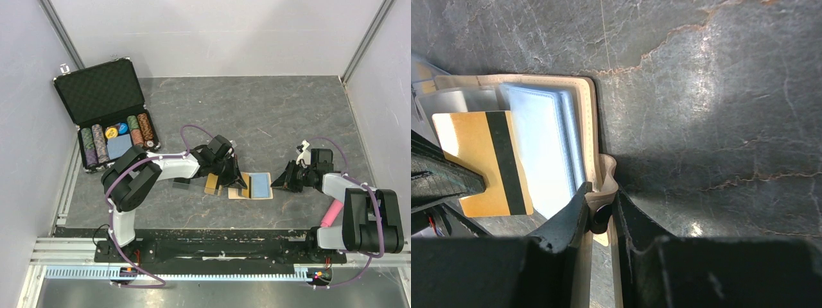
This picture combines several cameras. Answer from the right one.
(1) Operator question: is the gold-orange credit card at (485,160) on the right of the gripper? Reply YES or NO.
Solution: NO
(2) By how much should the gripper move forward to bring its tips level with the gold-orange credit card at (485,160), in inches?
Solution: 1.4
